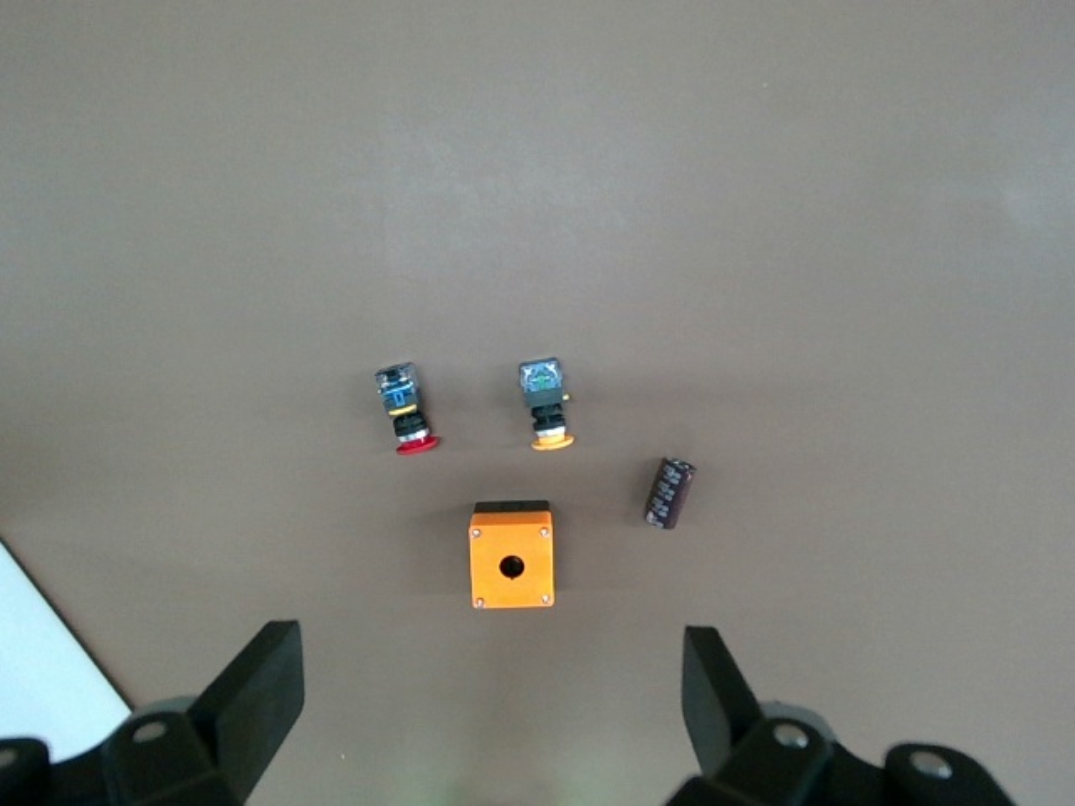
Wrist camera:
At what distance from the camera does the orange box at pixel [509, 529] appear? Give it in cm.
Around 56.1cm.
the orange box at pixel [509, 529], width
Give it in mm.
About 71mm.
